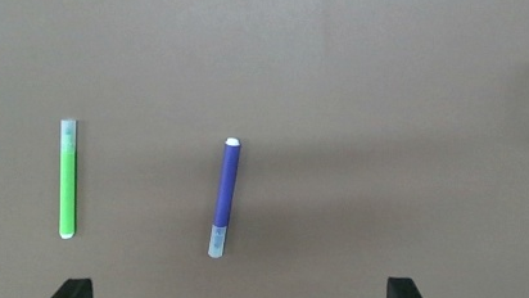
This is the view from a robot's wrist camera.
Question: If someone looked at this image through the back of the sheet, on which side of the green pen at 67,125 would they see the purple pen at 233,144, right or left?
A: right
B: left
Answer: B

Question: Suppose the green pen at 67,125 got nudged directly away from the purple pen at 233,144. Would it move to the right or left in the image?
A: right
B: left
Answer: B

